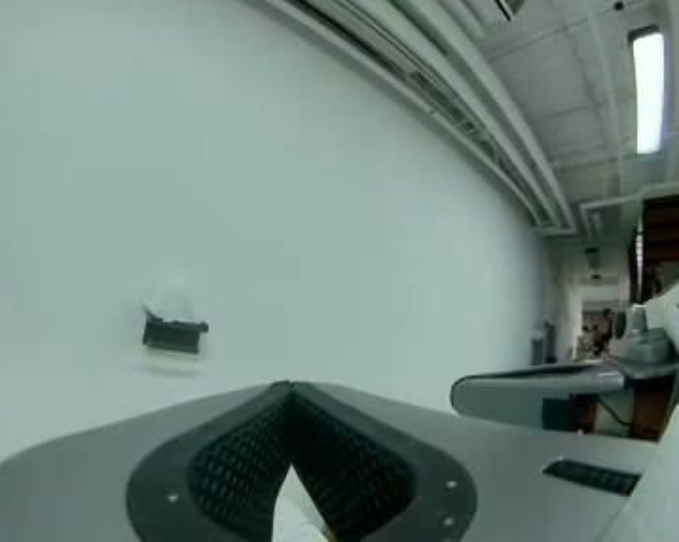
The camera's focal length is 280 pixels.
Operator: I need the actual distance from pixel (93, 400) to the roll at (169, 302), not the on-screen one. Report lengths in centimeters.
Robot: Roughly 38 centimeters.
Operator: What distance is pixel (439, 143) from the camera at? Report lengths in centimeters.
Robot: I'd say 192 centimeters.
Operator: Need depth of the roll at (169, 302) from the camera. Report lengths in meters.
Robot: It's about 0.77 meters away.
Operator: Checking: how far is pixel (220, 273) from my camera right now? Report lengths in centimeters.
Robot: It's about 89 centimeters away.
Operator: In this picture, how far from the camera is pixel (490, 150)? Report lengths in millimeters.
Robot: It's roughly 2249 millimeters from the lens.
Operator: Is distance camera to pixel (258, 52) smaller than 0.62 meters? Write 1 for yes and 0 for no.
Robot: 0
